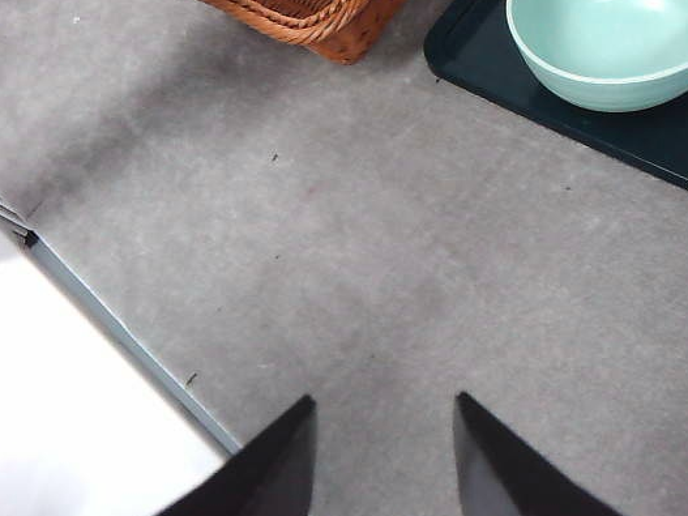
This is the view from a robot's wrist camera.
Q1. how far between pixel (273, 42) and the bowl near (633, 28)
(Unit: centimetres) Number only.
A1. 25.5

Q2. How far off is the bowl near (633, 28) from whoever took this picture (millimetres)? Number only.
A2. 338

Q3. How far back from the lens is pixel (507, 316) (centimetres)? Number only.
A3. 30.6

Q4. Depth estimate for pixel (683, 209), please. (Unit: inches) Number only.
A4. 11.6

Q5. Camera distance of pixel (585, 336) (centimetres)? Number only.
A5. 28.7

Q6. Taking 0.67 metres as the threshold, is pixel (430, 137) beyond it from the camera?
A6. no

